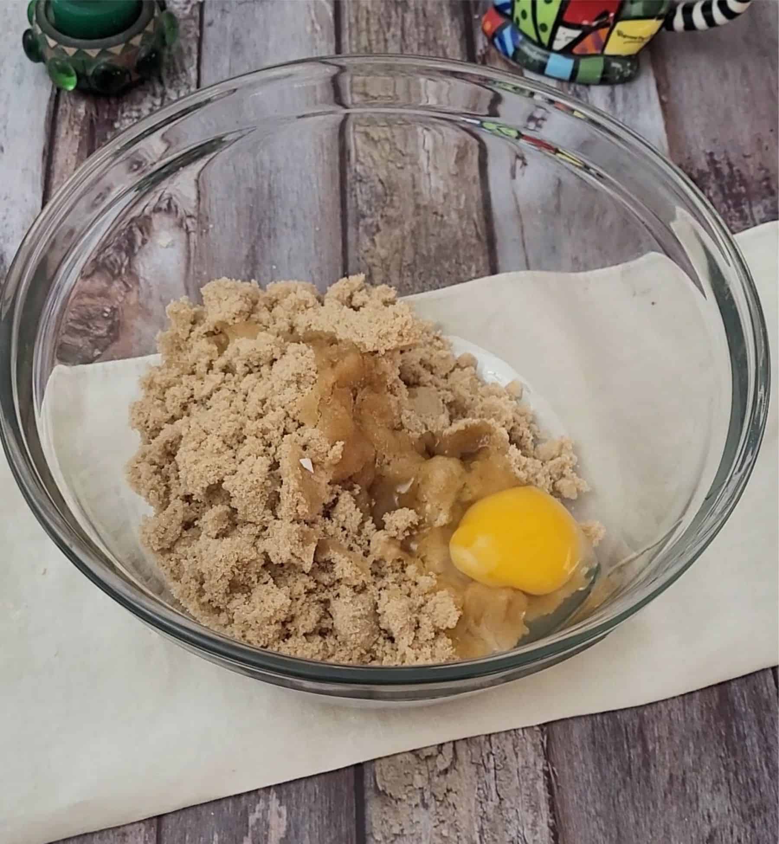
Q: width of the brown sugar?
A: 13.9cm
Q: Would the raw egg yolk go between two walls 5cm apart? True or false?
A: true
